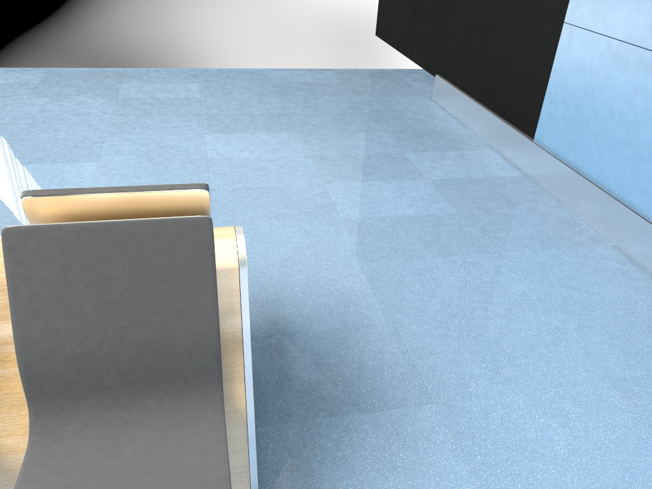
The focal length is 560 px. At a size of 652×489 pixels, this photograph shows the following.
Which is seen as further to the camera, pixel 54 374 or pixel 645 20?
pixel 645 20

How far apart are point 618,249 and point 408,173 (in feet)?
4.70

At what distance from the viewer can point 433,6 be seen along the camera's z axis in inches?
249

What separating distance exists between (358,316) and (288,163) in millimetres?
1778

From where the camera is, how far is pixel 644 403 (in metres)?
2.19

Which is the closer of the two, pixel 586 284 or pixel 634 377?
pixel 634 377

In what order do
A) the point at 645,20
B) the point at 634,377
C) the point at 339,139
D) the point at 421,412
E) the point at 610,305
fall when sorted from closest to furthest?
the point at 421,412, the point at 634,377, the point at 610,305, the point at 645,20, the point at 339,139

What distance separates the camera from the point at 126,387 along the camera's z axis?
148 centimetres

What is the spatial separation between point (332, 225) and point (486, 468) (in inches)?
67.1

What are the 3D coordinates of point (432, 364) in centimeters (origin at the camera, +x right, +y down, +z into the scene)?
(43, 49, 232)

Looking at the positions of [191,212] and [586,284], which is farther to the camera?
[586,284]

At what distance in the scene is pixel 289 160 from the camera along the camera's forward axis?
4.07 metres

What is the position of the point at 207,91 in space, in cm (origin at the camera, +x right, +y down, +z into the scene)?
(-114, -147, 543)

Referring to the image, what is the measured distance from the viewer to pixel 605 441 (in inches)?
79.6

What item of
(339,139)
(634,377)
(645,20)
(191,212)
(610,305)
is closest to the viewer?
(191,212)

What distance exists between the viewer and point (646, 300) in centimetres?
280

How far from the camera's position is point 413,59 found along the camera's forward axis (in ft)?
22.9

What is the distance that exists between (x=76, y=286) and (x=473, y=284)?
78.2 inches

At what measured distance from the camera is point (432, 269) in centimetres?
293

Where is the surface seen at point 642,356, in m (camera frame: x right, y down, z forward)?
(1.36, 0.48, 2.43)

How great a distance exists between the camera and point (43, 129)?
170 inches

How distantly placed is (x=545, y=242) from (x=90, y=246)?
2620 millimetres

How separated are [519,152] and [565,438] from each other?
8.52 ft
